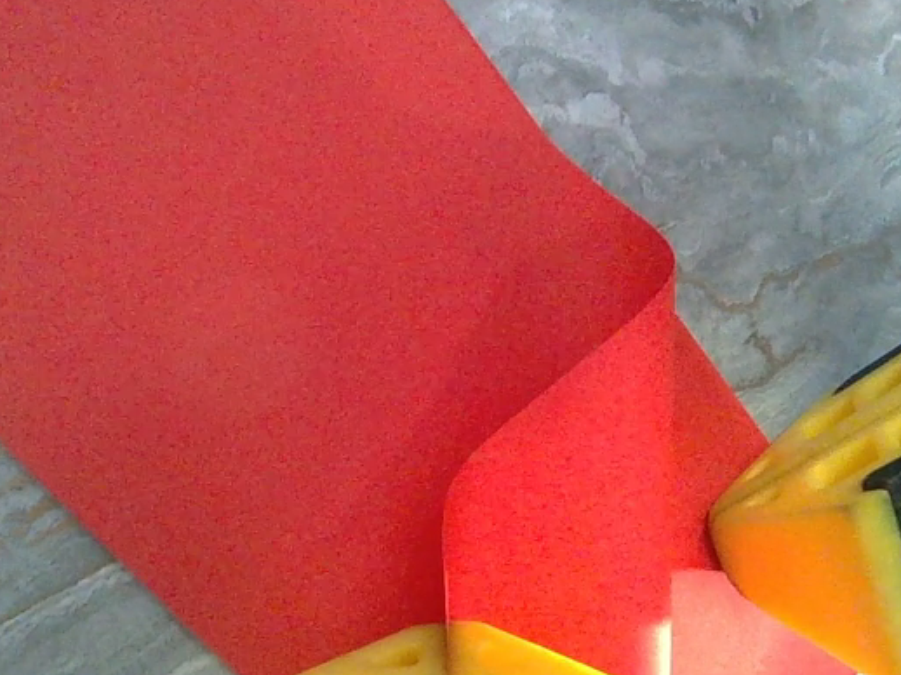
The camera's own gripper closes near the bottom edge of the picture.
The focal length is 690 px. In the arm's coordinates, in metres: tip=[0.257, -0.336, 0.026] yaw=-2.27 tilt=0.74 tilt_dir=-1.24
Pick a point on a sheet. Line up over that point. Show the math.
Sheet: at (272, 301)
Where the gripper would land: (418, 652)
Error right in the image ≈ -0.023 m
Error up in the image ≈ 0.051 m
Image right, in the arm's axes = (cos(yaw), sin(yaw)) = (cos(-2.27), sin(-2.27)) = (-0.644, -0.765)
Image up, in the arm's axes = (-sin(yaw), cos(yaw)) = (0.765, -0.644)
Move = error right × image right + error up × image up = -0.023 × (-0.644, -0.765) + 0.051 × (0.765, -0.644) = (0.054, -0.015) m
Goal = tip + move = (0.257, -0.336) + (0.054, -0.015) = (0.311, -0.351) m
Length of the move = √(0.054² + (-0.015)²) = 0.056 m
Already lined up (within 0.02 m)? 0.056 ≥ 0.02, so no
